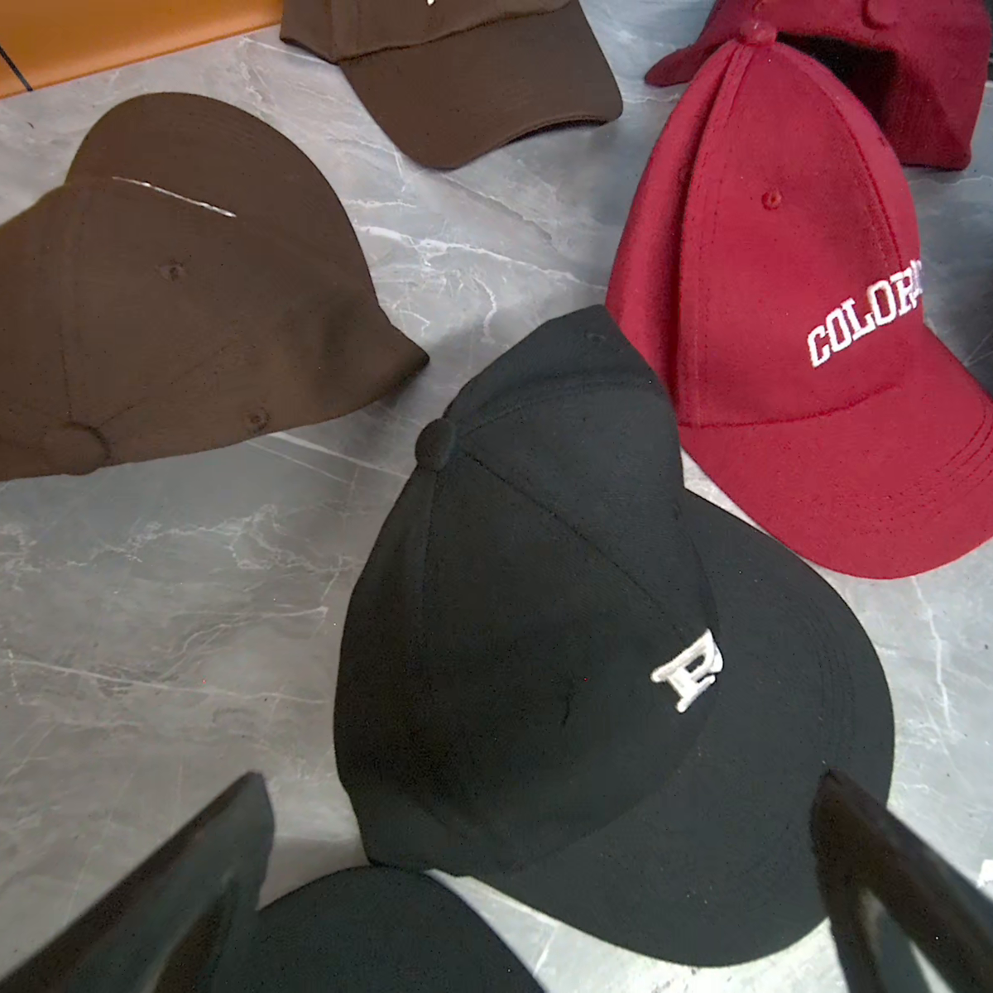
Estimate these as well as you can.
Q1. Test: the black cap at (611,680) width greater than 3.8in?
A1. Yes.

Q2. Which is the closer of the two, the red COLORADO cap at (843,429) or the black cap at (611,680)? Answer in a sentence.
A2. Of the black cap at (611,680) and the red COLORADO cap at (843,429), the one nearer the lens is the black cap.

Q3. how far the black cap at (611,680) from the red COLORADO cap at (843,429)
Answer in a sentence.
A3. distance from the black cap at (611,680) to the red COLORADO cap at (843,429) is roughly 16.8cm

